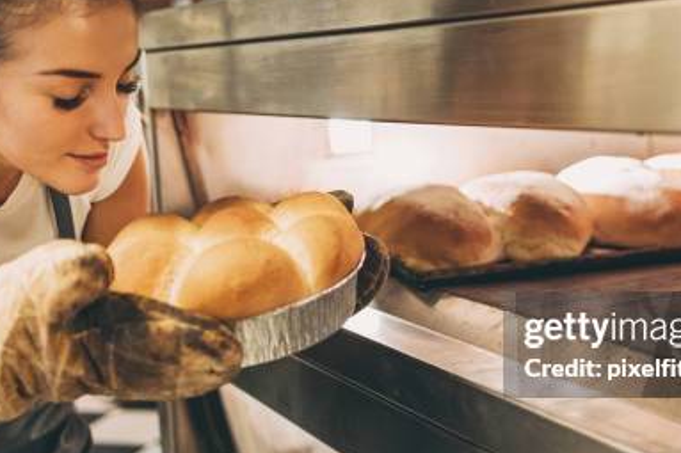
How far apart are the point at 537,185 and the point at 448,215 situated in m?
0.17

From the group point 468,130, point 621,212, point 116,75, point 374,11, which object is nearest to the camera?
point 374,11

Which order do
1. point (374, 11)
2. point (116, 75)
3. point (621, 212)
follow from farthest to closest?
1. point (621, 212)
2. point (116, 75)
3. point (374, 11)

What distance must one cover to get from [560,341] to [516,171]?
61 cm

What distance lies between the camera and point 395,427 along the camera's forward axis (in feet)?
3.17

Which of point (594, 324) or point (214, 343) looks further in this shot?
point (594, 324)

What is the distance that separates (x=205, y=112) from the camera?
1390mm

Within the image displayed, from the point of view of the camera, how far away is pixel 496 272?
1173 millimetres

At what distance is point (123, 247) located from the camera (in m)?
0.92

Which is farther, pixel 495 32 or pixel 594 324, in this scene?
pixel 594 324

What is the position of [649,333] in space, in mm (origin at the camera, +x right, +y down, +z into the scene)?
(308, 106, 895)

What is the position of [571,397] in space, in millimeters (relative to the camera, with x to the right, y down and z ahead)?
(204, 150, 796)

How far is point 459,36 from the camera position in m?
0.73

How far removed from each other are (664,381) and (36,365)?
532 millimetres

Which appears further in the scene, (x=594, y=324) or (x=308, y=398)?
(x=308, y=398)

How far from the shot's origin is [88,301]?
0.67m

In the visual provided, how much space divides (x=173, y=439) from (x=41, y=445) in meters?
0.23

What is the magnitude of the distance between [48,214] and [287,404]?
1.54ft

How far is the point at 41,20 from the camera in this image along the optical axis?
1.02 metres

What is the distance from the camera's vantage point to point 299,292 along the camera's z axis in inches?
32.2

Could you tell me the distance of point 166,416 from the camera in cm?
155

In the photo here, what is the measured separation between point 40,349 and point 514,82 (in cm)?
41

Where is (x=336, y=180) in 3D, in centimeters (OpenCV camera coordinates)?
(0, -7, 138)
